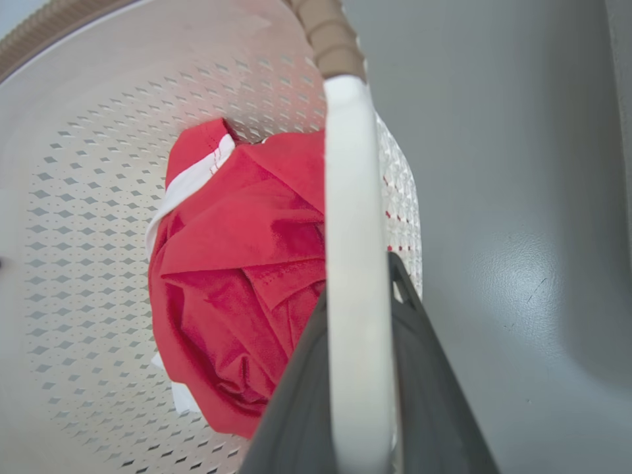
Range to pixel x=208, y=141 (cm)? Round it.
Somewhere near 21 cm.
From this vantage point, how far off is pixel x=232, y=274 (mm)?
It's 169 mm away.
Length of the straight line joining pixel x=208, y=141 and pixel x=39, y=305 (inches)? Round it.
It comes to 6 in.
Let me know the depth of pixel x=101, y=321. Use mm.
It's about 258 mm away.
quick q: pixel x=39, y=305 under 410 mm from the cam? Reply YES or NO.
YES
